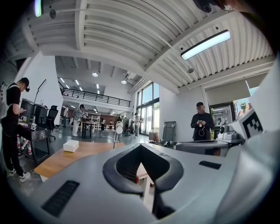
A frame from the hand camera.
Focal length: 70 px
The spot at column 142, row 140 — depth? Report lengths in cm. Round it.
363
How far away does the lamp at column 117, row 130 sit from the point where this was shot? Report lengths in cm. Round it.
49
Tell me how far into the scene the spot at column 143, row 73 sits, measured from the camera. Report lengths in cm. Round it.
188
